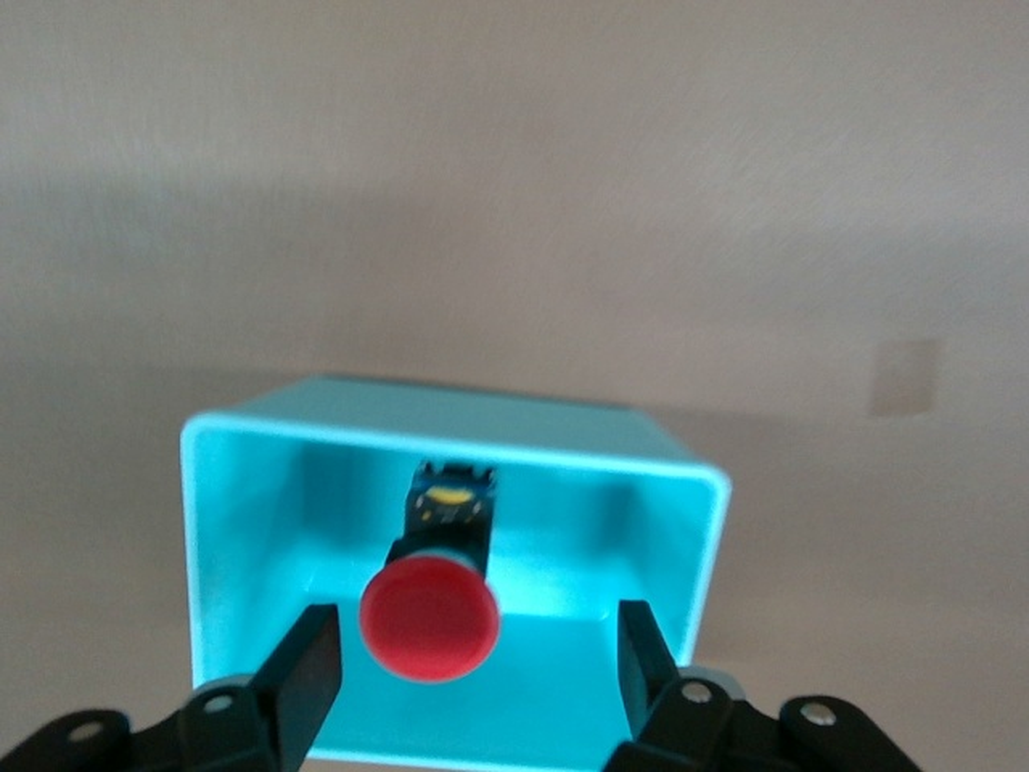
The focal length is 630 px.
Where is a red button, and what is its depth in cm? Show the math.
Pixel: (430, 618)
Opposite edges: (360, 618), (499, 618)
Apparent size = 499 - 360 = 139 px
Actual size ≈ 3.7 cm
Depth = focal length * actual size / apparent size = 630 * 3.7 / 139 = 16.8 cm
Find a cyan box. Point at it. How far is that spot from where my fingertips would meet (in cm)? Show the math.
Where the fingertips would meet: pixel (480, 628), depth ≈ 16.4 cm
Cyan box: pixel (298, 473), depth ≈ 23.3 cm
Forward = object depth - fingertip depth = 23.3 - 16.4 = 6.9 cm
Right of the fingertips ≈ -7.3 cm
Down from the fingertips ≈ -3.2 cm
Straight-line distance = sqrt(forward^2 + right^2 + down^2) = sqrt(6.9^2 + (-7.3)^2 + (-3.2)^2) = 10.5 cm
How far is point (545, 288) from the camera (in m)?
0.217
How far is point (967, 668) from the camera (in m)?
0.262
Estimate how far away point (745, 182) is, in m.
0.207
